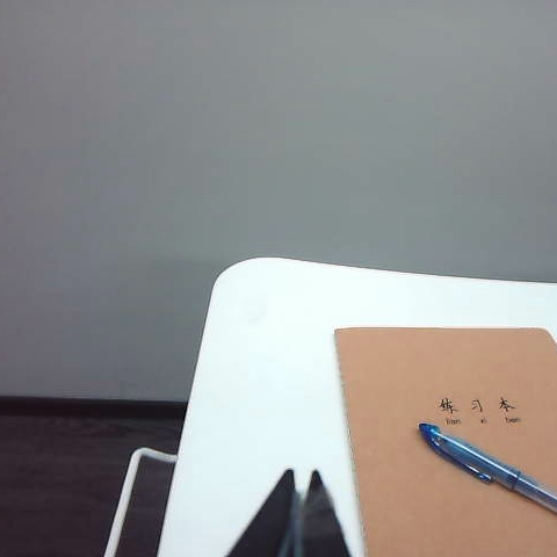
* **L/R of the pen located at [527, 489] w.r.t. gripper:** right
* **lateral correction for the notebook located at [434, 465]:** right
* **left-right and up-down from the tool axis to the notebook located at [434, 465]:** 5.9 cm to the right; 17.8 cm down
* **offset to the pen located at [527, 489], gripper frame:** 11.2 cm to the right; 18.1 cm down; 15.1 cm forward
